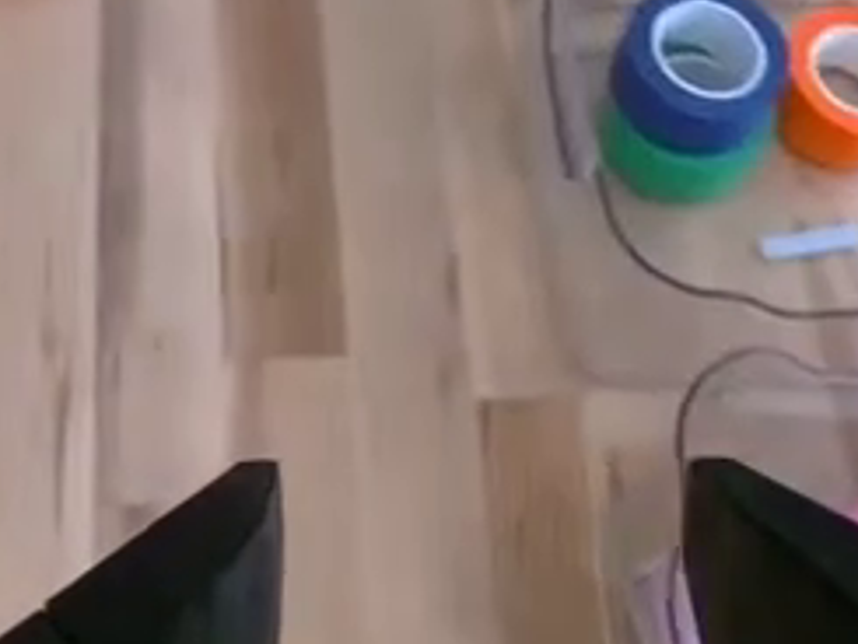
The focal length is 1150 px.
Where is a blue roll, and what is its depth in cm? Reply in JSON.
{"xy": [702, 61], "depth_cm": 42.1}
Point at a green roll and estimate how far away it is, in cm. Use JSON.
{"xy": [670, 180], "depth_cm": 43.5}
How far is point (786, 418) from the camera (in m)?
0.417
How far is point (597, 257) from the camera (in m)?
0.435
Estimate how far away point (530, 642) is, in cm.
37.5
